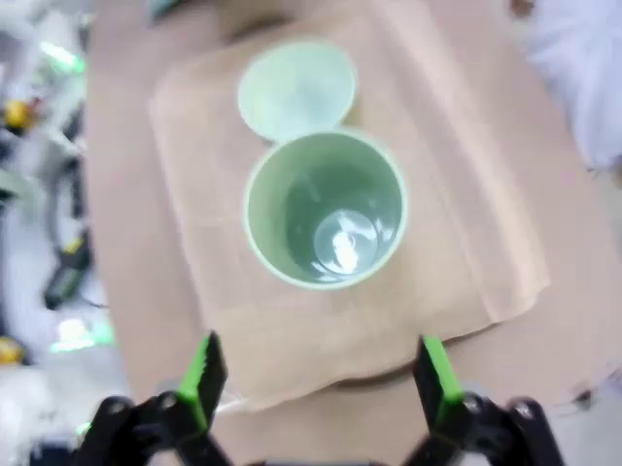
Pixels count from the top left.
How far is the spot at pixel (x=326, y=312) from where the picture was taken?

32.6 centimetres

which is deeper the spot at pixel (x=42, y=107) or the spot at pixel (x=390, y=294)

the spot at pixel (x=42, y=107)

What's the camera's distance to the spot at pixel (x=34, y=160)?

58.5 centimetres

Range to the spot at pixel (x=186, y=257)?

36.8 centimetres

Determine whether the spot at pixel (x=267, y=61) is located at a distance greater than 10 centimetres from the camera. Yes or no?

yes

